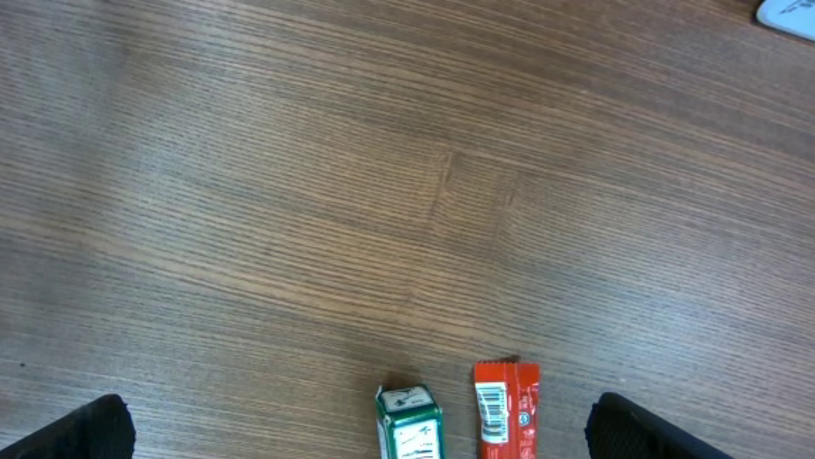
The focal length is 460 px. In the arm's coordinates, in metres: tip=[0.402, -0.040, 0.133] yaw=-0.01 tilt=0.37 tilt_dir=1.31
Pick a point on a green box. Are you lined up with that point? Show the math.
Green box: at (411, 418)
Spot straight below the gripper: (333, 295)
Error right in the image: about 0.038 m
Error up in the image: about -0.056 m
Image right, in the arm's axes = (cos(yaw), sin(yaw)) = (cos(-0.01), sin(-0.01)) = (1.000, -0.010)
Image up, in the arm's axes = (-sin(yaw), cos(yaw)) = (0.010, 1.000)
Move = error right * image right + error up * image up = 0.038 * (1.000, -0.010) + (-0.056) * (0.010, 1.000) = (0.037, -0.056) m
New position = tip + move = (0.402, -0.040) + (0.037, -0.056) = (0.439, -0.096) m
Distance to move = sqrt(0.037^2 + (-0.056)^2) = 0.067 m
Lined up (within 0.02 m)? 0.067 >= 0.02, so no
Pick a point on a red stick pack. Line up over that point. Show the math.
Red stick pack: at (506, 378)
Spot straight below the gripper: (333, 295)
Error right in the image: about 0.093 m
Error up in the image: about -0.045 m
Image right, in the arm's axes = (cos(yaw), sin(yaw)) = (cos(-0.01), sin(-0.01)) = (1.000, -0.010)
Image up, in the arm's axes = (-sin(yaw), cos(yaw)) = (0.010, 1.000)
Move = error right * image right + error up * image up = 0.093 * (1.000, -0.010) + (-0.045) * (0.010, 1.000) = (0.093, -0.046) m
New position = tip + move = (0.402, -0.040) + (0.093, -0.046) = (0.495, -0.086) m
Distance to move = sqrt(0.093^2 + (-0.046)^2) = 0.104 m
Lined up before moving (within 0.02 m)? 0.104 >= 0.02, so no
